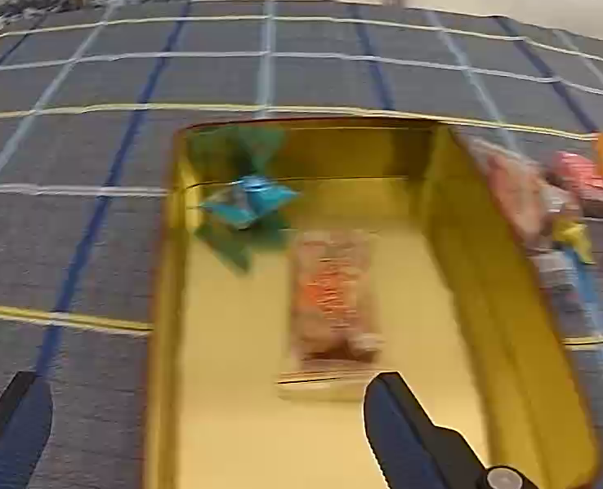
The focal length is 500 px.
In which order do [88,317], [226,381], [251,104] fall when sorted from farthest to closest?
[251,104] > [88,317] > [226,381]

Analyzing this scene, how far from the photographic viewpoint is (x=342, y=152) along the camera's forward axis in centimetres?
32.4

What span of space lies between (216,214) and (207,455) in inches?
5.55

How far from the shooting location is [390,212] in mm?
323

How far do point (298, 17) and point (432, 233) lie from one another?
37.1 cm

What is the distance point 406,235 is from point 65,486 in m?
0.236

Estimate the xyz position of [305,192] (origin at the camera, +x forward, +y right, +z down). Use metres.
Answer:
(0.329, 0.003, -0.034)

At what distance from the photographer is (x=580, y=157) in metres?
0.345

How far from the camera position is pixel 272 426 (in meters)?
0.218

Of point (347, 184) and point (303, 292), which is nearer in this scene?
point (303, 292)

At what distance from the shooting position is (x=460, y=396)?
0.236m

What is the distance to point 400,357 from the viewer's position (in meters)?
0.249

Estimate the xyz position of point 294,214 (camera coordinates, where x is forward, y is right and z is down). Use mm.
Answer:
(314, -4, -19)

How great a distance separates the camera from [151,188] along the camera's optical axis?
32.8 centimetres

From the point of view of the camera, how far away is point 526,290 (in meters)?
0.228

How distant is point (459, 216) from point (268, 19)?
14.85 inches

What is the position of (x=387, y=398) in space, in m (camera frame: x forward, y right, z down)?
(0.103, 0.019, 0.032)

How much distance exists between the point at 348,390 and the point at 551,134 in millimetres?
320

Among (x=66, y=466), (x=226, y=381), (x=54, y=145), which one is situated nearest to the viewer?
(x=66, y=466)

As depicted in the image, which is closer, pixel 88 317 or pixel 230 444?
pixel 230 444

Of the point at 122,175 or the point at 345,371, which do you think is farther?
the point at 122,175

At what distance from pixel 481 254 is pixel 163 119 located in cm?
26.5

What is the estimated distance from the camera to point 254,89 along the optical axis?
1.402 ft
